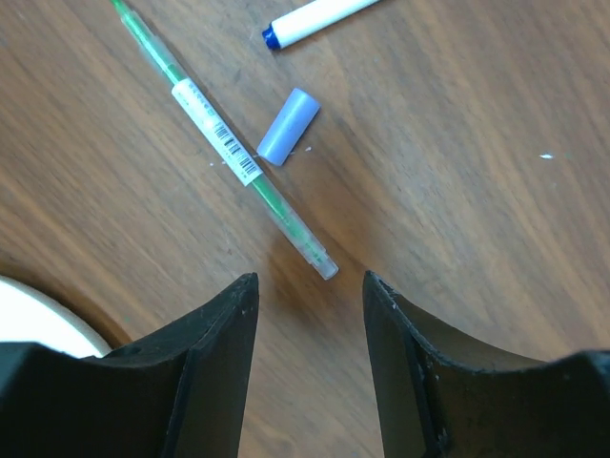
- From the purple cap @ 287,125, is the white pen @ 319,19 down or up in the frame?
= up
- In terms of the image's left and right, which way does the white pen @ 319,19 go to reach the thin green pen @ 223,143?
= left
- Direction in the image for moving the thin green pen @ 223,143 to the white pen @ 319,19? Answer up or down.
= up
- Is the purple cap @ 287,125 over 3 centimetres across?
= No
